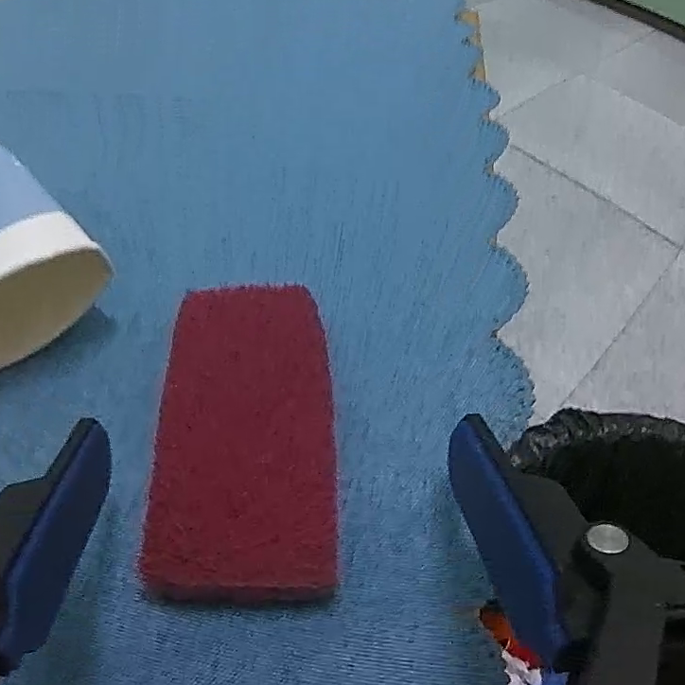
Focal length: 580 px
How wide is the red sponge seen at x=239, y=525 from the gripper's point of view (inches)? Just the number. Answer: 1.5
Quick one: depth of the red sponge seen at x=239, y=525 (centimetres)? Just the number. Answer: 10.8
